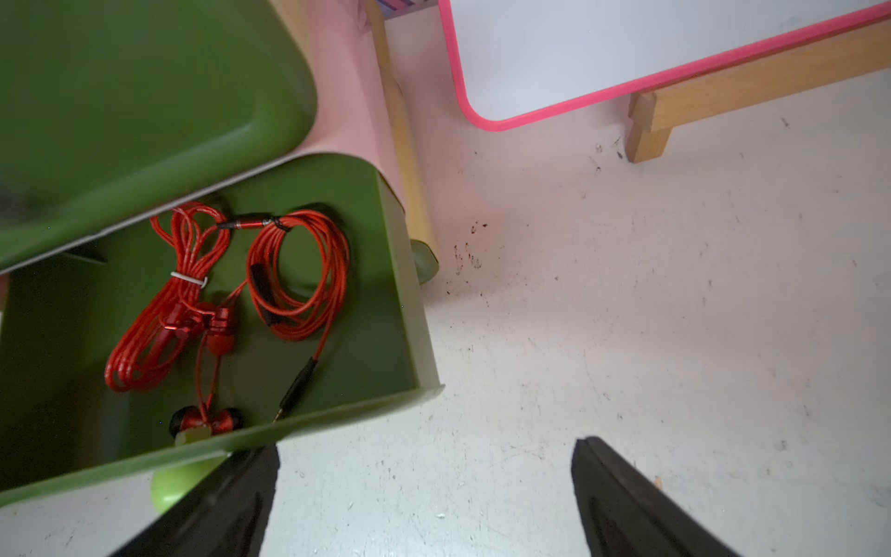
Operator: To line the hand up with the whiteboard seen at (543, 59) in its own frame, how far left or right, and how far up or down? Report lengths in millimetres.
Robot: The alignment correction needed for the whiteboard seen at (543, 59) in the gripper's own frame is 60 mm to the right and 111 mm up.
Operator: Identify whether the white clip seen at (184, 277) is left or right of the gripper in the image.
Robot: For the white clip seen at (184, 277), it's left.
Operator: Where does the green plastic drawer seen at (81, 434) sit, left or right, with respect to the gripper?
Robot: My answer: left.
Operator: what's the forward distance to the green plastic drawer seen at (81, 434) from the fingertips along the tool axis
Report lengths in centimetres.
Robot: It's 4.6 cm.
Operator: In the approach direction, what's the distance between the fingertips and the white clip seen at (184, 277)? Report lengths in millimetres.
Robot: 87 mm ahead.
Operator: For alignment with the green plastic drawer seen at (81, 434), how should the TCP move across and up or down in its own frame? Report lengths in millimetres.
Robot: The gripper should go 181 mm to the left and 52 mm down.
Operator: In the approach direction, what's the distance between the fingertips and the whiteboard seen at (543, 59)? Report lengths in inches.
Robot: About 5.5 in, forward only.
